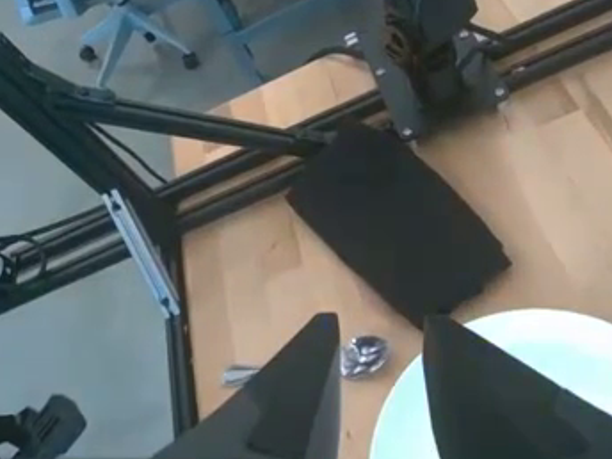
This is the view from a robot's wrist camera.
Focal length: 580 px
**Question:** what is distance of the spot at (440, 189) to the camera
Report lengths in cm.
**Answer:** approximately 58cm

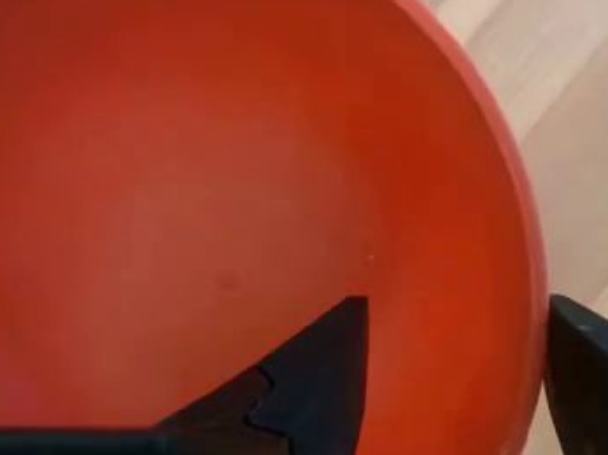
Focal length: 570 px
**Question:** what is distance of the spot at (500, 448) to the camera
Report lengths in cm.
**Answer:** approximately 10cm

